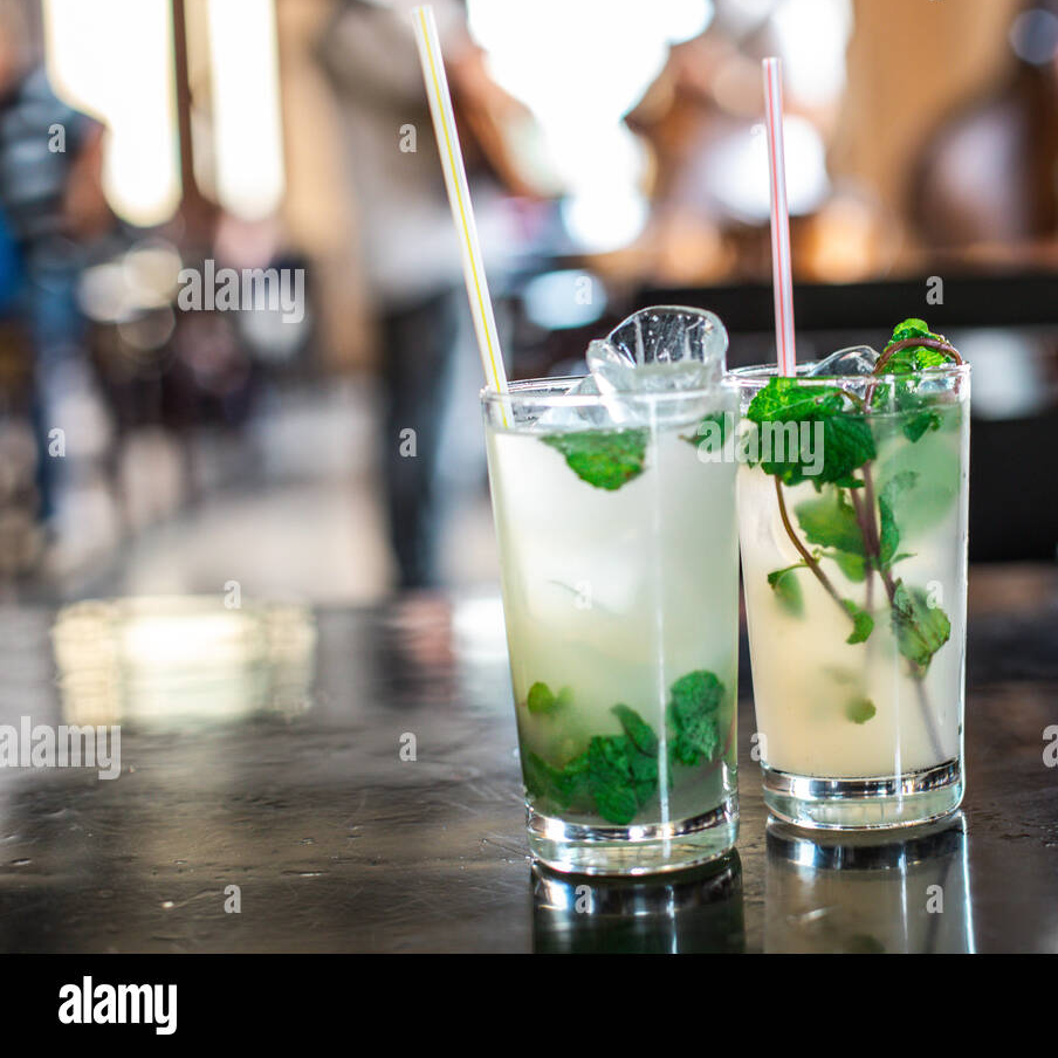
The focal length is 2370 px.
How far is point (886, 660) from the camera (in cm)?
69.5
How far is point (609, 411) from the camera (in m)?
0.66
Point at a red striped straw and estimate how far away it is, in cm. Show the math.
Position in the image: (780, 224)
Edge pixels: (770, 56), (789, 376)
Apparent size = sqrt((789 - 770)**2 + (376 - 56)**2) = 321 px
Physical size ~ 9.6 cm
Distance from the camera = focal length * physical size / apparent size = 2370 * 9.6 / 321 = 70.9 cm
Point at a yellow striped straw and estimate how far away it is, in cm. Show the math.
Position in the image: (458, 197)
Edge pixels: (421, 5), (503, 421)
Apparent size = sqrt((503 - 421)**2 + (421 - 5)**2) = 424 px
Physical size ~ 12.5 cm
Distance from the camera = focal length * physical size / apparent size = 2370 * 12.5 / 424 = 69.9 cm
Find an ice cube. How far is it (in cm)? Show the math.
Position in the image: (660, 359)
Edge pixels: (588, 373), (728, 348)
Apparent size = sqrt((728 - 588)**2 + (373 - 348)**2) = 142 px
Physical size ~ 4.1 cm
Distance from the camera = focal length * physical size / apparent size = 2370 * 4.1 / 142 = 68.4 cm
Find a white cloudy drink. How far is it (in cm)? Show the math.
Position in the image: (619, 618)
Edge pixels: (592, 380), (638, 870)
Apparent size = sqrt((638 - 592)**2 + (870 - 380)**2) = 492 px
Physical size ~ 13.9 cm
Distance from the camera = focal length * physical size / apparent size = 2370 * 13.9 / 492 = 67.0 cm
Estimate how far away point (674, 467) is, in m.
0.67
